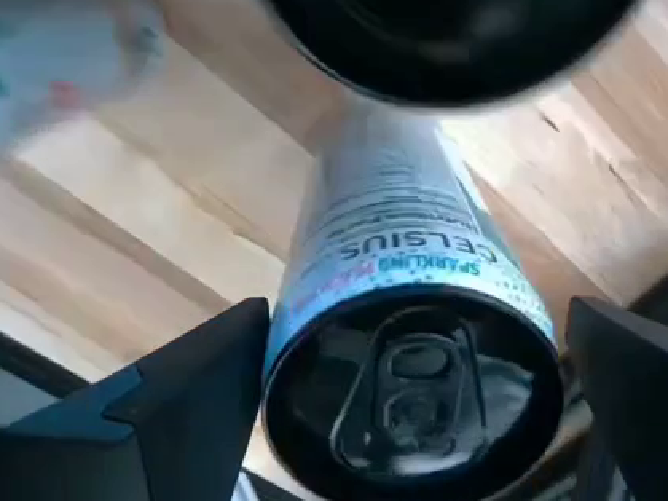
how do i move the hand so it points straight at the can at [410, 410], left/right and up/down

0.4 cm left; 0.9 cm down

